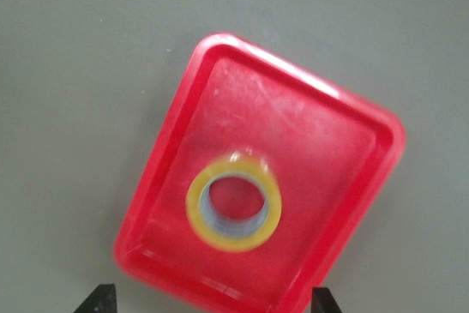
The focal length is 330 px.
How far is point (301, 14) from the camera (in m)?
0.38
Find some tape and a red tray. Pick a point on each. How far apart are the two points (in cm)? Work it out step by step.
Tape: pixel (231, 236), depth ≈ 40.2 cm
Red tray: pixel (328, 147), depth ≈ 40.9 cm
Gap across the image ≈ 16.1 cm
Depth gap = 40.9 - 40.2 = 0.7 cm
Total distance = sqrt(gap across the image^2 + depth gap^2) = sqrt(16.1^2 + 0.7^2) = 16.1 cm
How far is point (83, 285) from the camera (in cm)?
48.6
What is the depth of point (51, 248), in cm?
47.5
